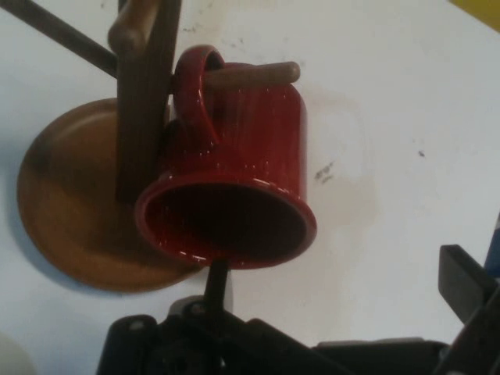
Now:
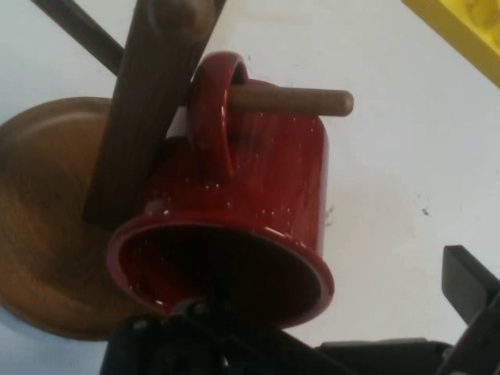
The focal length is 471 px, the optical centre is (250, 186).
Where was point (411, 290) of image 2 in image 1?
[412, 225]
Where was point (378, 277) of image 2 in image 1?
[380, 218]
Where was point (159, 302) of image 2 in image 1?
[184, 253]
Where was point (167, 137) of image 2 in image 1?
[169, 120]
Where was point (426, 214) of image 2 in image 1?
[422, 156]
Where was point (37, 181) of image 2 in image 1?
[76, 173]
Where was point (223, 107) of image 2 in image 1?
[199, 90]
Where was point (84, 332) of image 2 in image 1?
[131, 287]
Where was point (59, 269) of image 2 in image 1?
[104, 241]
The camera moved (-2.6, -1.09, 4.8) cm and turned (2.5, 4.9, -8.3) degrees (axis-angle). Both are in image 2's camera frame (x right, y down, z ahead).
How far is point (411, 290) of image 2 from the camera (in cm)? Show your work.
Same point in image 1: (412, 225)
Lens distortion: small
With the camera's turn undone = (412, 225) rotated by (-2.5, -4.9, 8.3) degrees = (360, 264)
Parallax in x = 360 − 411 = -51 px
Pixels from centre = 360 − 250 = 110 px
Depth = (focal length × move right − pixels from centre × move ahead) ÷ parallax = (471 × (-2.6) − 110 × 4.8) ÷ (-51) = (-1224.6 − 528) ÷ (-51) = -1752.6 ÷ (-51) = 34.4 cm
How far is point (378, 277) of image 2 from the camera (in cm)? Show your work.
Same point in image 1: (380, 218)
Lens distortion: small
With the camera's turn undone = (380, 218) rotated by (-2.5, -4.9, 8.3) degrees = (331, 253)
Parallax in x = 331 − 378 = -47 px
Pixels from centre = 331 − 250 = 81 px
Depth = (focal length × move right − pixels from centre × move ahead) ÷ parallax = (471 × (-2.6) − 81 × 4.8) ÷ (-47) = (-1224.6 − 388.8) ÷ (-47) = -1613.4 ÷ (-47) = 34.3 cm
